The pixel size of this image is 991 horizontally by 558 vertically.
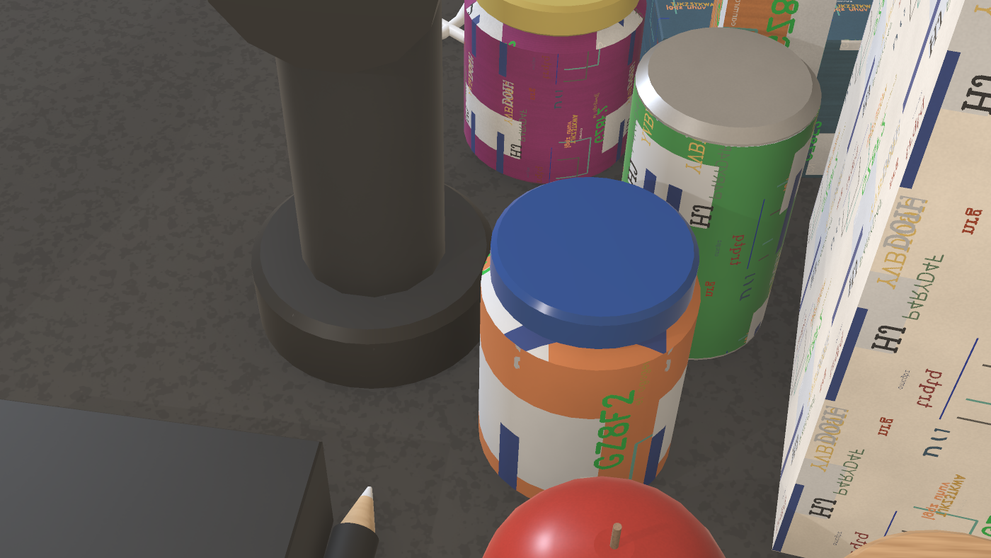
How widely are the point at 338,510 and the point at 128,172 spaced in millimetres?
216

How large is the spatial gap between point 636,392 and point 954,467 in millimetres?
101

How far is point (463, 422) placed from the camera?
1.566ft

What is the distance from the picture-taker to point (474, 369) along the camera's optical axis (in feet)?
1.63

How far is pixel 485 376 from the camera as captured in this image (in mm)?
427

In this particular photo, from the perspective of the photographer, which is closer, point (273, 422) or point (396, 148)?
point (396, 148)

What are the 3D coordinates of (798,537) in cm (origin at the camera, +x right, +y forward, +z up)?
(10.7, 43.1, -9.1)

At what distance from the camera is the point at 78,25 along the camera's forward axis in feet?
2.14

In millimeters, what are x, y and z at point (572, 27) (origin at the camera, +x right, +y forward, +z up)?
(32, 506, 104)

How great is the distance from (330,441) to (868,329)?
0.700 ft

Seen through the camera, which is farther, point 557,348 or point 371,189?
point 371,189

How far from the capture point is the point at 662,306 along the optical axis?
1.246 ft

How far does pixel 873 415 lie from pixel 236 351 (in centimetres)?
25.5

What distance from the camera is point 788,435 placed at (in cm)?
46.1

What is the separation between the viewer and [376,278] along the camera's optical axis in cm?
46.7

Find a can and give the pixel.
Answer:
[725, 163]

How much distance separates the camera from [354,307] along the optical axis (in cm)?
47.1
